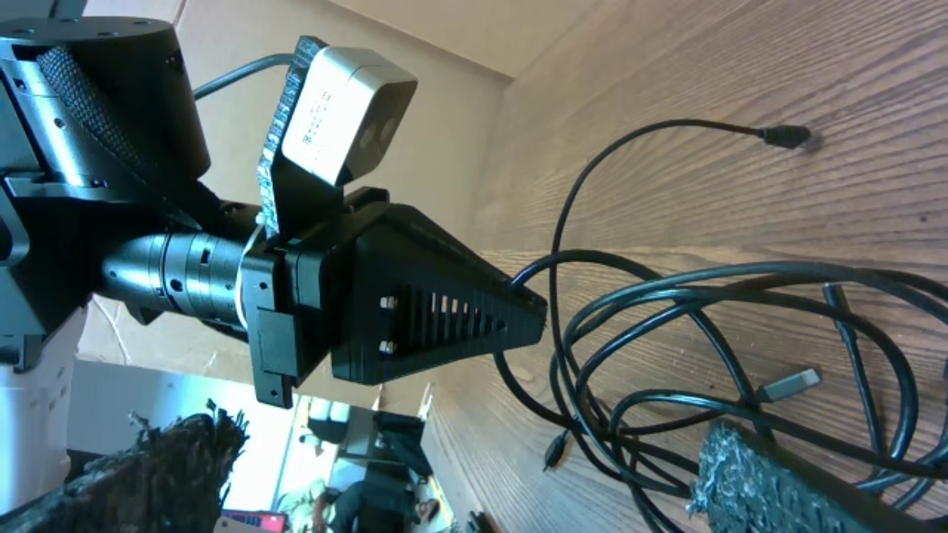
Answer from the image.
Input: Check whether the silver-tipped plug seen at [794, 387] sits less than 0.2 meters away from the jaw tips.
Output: no
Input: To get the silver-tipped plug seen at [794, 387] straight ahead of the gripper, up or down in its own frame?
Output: down
